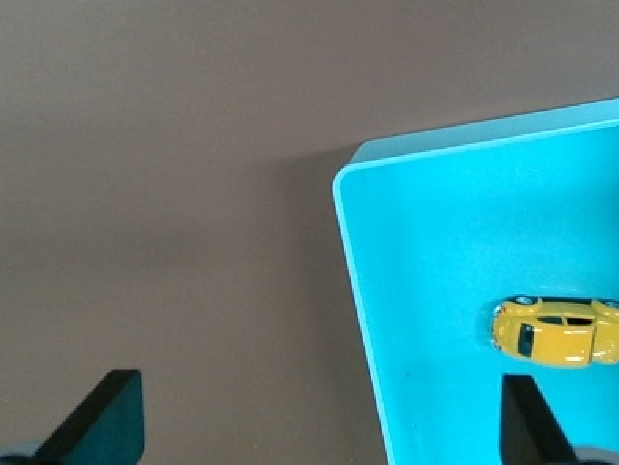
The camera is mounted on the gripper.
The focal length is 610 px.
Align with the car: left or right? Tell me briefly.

Measured against the claw, the car lies right.

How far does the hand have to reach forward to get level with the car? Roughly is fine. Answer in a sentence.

Projected onto the approach axis, the distance from the fingertips to the car comes to 27 centimetres.

